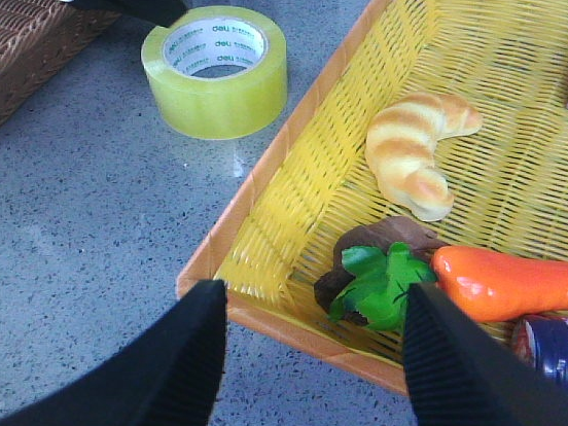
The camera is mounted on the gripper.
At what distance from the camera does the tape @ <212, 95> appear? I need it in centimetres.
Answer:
36.7
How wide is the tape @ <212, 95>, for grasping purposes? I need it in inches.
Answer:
4.1
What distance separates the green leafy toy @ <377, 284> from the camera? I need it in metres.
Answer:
0.247
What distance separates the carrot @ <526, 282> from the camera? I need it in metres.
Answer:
0.272
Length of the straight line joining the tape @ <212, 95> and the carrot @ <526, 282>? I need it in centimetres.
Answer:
24.1
